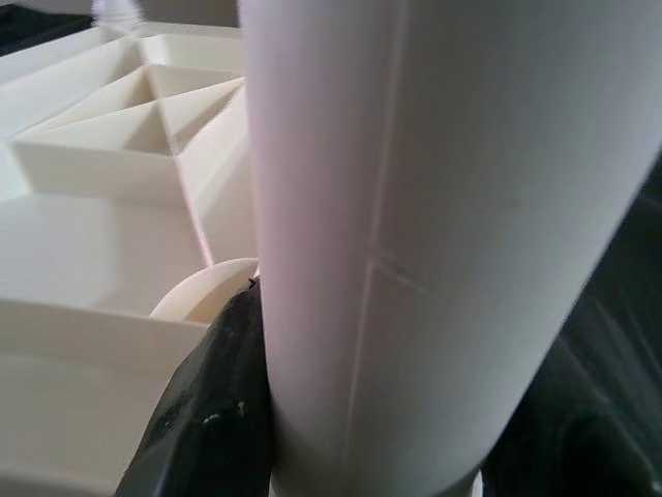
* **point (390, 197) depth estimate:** 4.5 centimeters
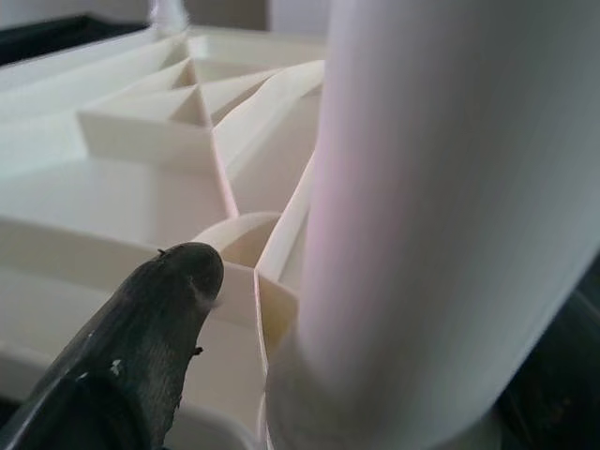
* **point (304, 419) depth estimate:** 6.7 centimeters
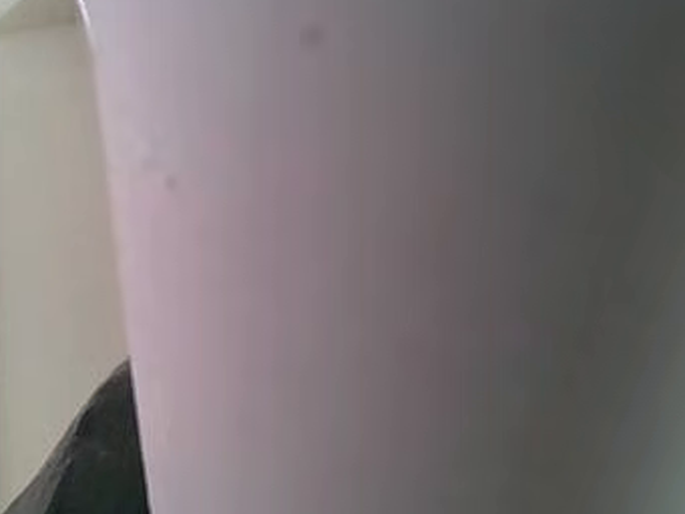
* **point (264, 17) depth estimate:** 4.8 centimeters
